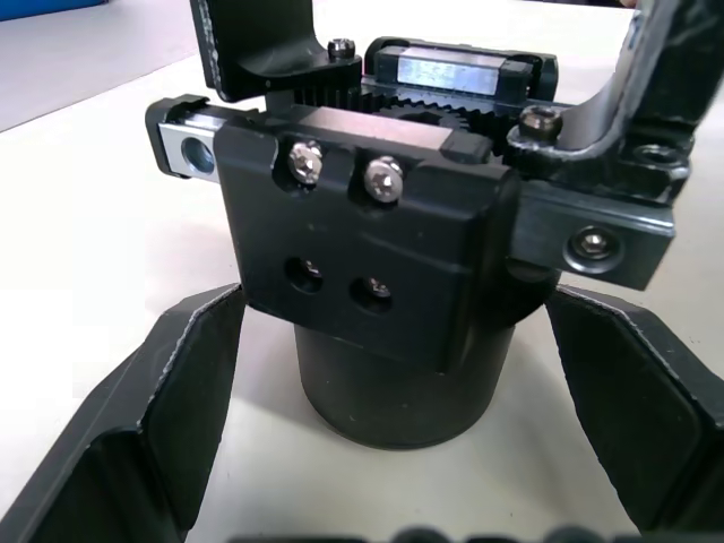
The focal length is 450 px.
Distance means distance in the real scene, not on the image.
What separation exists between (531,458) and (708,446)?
3.8 centimetres

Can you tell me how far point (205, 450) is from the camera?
3.02 inches

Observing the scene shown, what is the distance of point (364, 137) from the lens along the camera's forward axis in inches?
2.18

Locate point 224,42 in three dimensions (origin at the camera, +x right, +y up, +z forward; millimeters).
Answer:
(-21, 34, 68)

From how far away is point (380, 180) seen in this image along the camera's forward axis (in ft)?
0.178

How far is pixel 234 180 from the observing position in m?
0.061

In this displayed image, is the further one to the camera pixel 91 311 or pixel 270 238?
pixel 91 311

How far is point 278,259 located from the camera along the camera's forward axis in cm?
6.4

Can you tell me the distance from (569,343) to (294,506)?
0.204 feet

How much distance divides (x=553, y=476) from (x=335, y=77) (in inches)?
3.34

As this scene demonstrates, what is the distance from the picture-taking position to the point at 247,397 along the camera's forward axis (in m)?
0.101

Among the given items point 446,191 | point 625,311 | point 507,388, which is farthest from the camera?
point 507,388

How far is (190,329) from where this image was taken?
0.072 meters

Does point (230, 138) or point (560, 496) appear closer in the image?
point (230, 138)

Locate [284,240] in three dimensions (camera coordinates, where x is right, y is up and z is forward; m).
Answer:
(-0.011, 0.003, 0.062)

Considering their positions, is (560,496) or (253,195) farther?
(560,496)

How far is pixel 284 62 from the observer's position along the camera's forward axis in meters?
0.076

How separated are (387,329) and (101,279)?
0.108m

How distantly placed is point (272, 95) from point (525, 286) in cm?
5.1

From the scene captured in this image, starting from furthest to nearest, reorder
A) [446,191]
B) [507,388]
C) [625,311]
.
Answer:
[507,388], [625,311], [446,191]

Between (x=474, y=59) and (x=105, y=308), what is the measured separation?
113 millimetres

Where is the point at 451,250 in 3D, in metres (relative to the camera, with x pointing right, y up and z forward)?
(0.011, 0.002, 0.053)

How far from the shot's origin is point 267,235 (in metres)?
0.063
